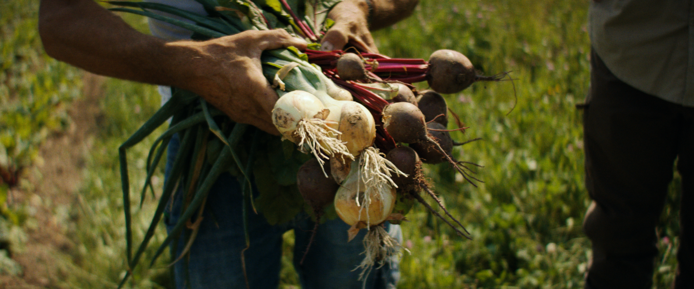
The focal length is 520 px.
<question>How long is the beet at <315, 192> in actual size? Round it.</question>
<answer>14 centimetres</answer>
<question>Determine whether the beetroot at <453, 72> is narrower than 10 centimetres. Return a boolean.</question>
<answer>true</answer>
<question>Find the distance between the beetroot at <453, 72> and the camera. Round it.</question>
<answer>80 centimetres</answer>
